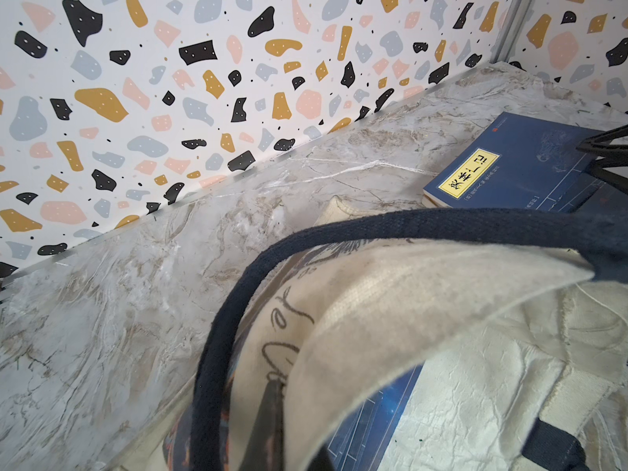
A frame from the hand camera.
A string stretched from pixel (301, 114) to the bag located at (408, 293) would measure 522 millimeters.
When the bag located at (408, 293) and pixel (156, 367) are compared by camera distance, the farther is pixel (156, 367).
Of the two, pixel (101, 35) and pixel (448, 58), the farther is pixel (448, 58).
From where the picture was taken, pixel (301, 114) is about 544 millimeters away.
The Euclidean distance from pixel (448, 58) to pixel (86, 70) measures 695 millimeters.
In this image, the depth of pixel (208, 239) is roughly 442 millimeters.
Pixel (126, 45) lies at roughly 342 millimeters from the camera.
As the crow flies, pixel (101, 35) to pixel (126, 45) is 26 millimeters.
